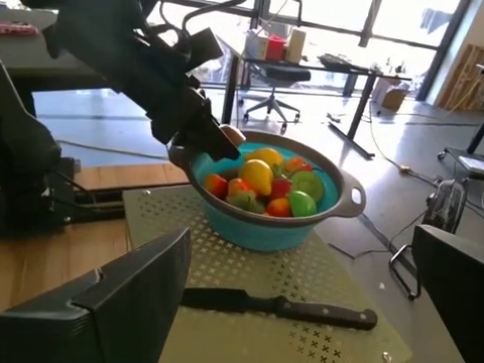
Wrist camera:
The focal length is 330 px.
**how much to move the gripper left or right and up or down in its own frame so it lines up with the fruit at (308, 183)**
It's 0.028 m right and 0.098 m down in the gripper's frame.

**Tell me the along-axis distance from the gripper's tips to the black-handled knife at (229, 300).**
Close to 0.163 m.

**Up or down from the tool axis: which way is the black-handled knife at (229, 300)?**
Shift down.

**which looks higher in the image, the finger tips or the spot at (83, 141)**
In the image, the spot at (83, 141) appears higher than the finger tips.

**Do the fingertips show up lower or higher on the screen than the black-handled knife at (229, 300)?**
In the image, the fingertips appear higher than the black-handled knife at (229, 300).

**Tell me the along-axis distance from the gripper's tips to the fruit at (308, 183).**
Close to 0.307 m.

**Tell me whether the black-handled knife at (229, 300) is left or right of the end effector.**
For the black-handled knife at (229, 300), it's left.

